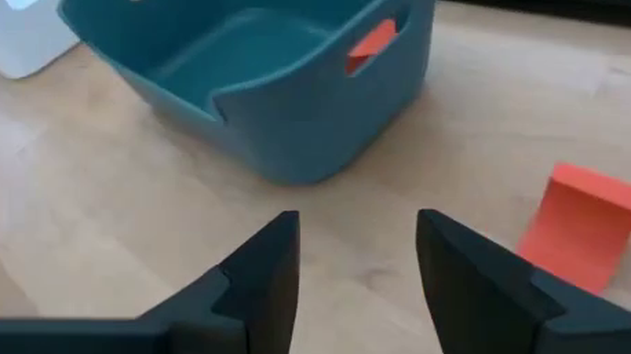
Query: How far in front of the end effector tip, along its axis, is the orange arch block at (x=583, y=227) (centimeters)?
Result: About 3.9 cm.
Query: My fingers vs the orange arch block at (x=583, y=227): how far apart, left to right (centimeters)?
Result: 8.4 cm right, roughly.
